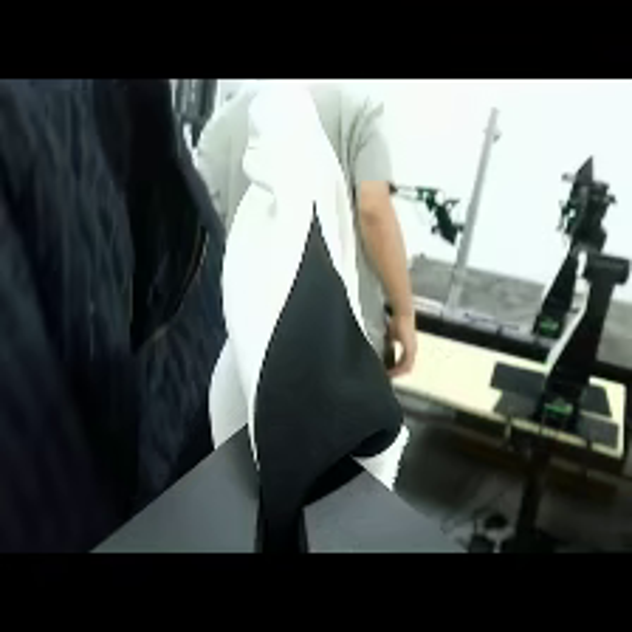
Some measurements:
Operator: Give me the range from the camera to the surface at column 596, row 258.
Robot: 1.84 meters
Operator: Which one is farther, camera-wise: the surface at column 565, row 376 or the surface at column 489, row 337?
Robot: the surface at column 489, row 337
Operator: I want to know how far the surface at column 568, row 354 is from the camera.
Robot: 1.92 meters
